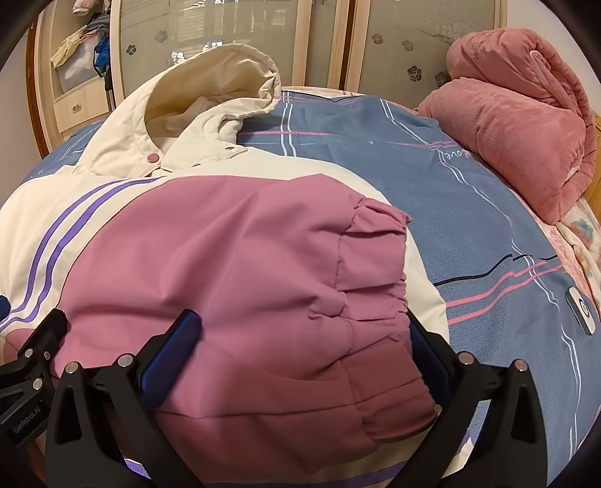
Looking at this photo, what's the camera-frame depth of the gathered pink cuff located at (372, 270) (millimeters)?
87 millimeters
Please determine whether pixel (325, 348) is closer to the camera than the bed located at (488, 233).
yes
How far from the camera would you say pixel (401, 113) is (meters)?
0.536 meters
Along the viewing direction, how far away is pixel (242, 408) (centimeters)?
7.0 centimeters
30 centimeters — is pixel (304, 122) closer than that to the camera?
no
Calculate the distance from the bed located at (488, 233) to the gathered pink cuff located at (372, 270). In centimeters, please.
24.7 centimeters
